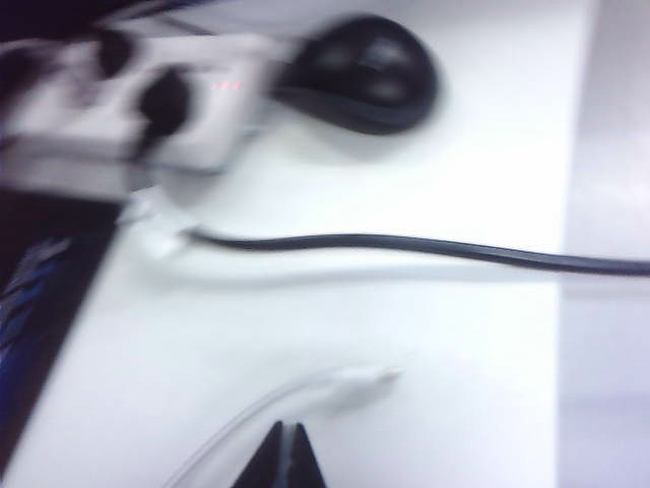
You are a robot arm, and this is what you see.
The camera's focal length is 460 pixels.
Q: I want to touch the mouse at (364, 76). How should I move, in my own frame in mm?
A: Right: 23 millimeters; up: 41 millimeters; forward: 180 millimeters.
